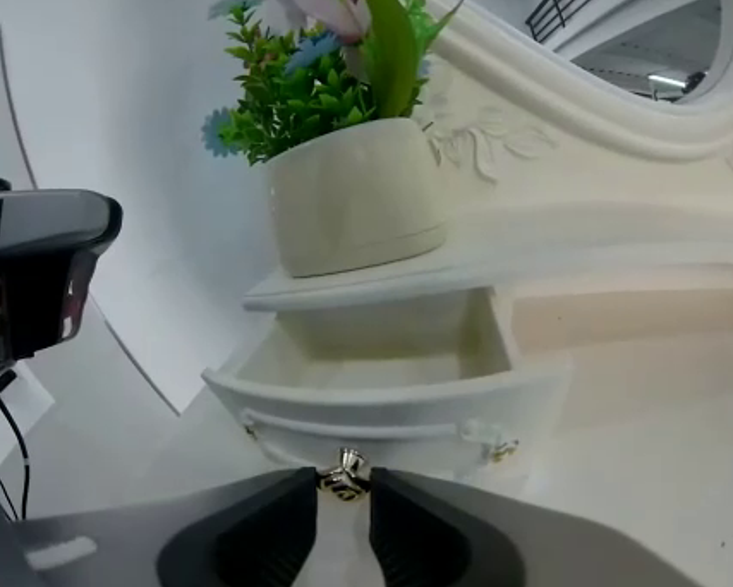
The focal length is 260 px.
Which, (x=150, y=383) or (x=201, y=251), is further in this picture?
(x=150, y=383)

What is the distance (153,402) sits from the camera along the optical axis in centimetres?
60.7

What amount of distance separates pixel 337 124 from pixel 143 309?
586 millimetres

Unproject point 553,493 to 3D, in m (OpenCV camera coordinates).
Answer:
(0.108, 0.105, 0.102)

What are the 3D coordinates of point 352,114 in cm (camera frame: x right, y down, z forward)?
(-0.6, -9.4, 12.7)

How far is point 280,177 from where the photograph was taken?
0.495 ft

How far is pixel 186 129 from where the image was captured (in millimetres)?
273

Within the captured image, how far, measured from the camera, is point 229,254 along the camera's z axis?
1.152ft

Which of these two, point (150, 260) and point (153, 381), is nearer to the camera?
point (150, 260)

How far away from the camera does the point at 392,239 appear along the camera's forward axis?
0.15 metres

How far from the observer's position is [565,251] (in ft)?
0.40

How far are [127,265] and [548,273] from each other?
628mm

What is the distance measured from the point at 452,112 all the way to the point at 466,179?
5.9 centimetres

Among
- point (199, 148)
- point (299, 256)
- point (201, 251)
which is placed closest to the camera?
point (299, 256)

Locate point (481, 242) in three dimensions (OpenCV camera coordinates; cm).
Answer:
(7.0, -3.2, 15.6)

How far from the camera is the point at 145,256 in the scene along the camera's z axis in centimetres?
38.2

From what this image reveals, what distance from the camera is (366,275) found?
5.98 inches

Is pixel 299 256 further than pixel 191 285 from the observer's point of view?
No

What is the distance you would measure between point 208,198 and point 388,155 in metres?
0.29

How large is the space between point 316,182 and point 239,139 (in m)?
0.07

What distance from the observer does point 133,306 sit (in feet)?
1.51

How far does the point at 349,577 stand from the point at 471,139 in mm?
326

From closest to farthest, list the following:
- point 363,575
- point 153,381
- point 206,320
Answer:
point 363,575, point 206,320, point 153,381
